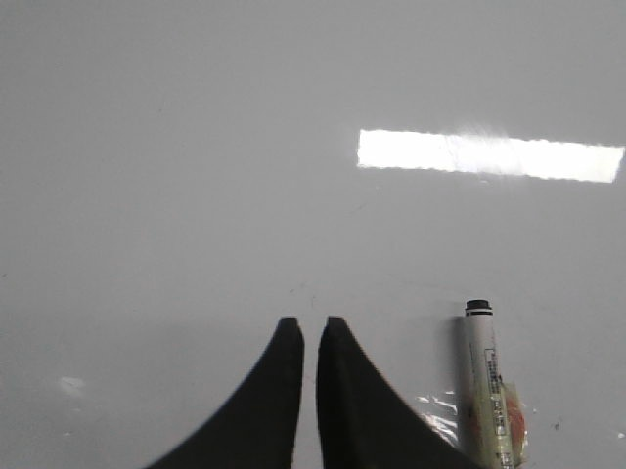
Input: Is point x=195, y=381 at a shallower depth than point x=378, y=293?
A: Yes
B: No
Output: A
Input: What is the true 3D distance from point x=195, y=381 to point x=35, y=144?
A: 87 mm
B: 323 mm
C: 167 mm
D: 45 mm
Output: B
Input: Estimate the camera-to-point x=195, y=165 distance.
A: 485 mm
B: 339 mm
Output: B
